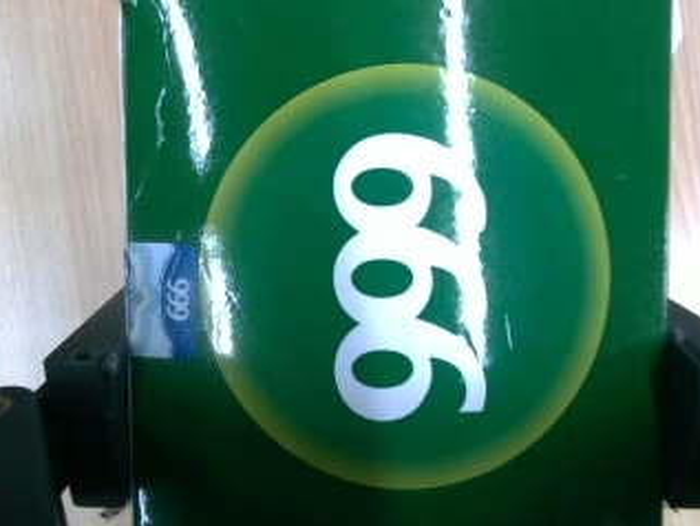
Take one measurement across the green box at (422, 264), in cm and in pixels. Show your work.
Actual span: about 6.5 cm
Edge pixels: (129, 264), (663, 264)
Span in the image = 663 - 129 = 534 px
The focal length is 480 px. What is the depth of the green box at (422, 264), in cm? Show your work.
Distance = focal length * actual span / span in the image = 480 * 6.5 / 534 = 5.8 cm
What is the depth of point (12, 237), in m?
0.263
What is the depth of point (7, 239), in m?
0.263
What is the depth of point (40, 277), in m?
0.265
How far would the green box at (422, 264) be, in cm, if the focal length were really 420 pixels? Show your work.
Distance = focal length * actual span / span in the image = 420 * 6.5 / 534 = 5.1 cm
